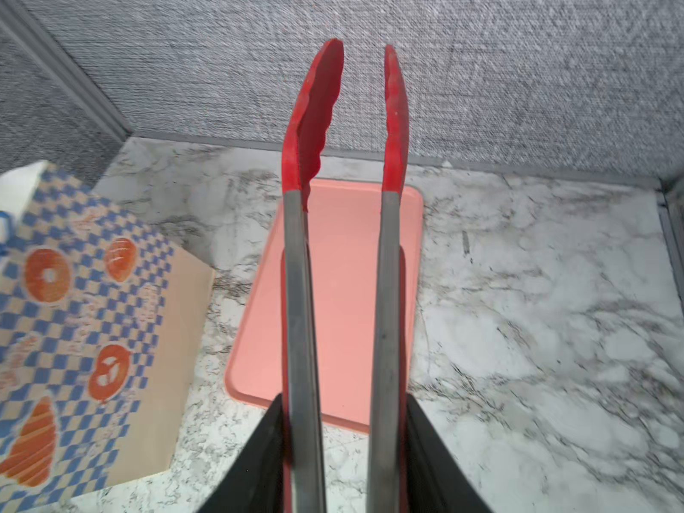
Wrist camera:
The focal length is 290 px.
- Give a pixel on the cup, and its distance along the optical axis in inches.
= not in frame
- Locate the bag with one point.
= (72, 311)
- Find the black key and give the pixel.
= not in this picture
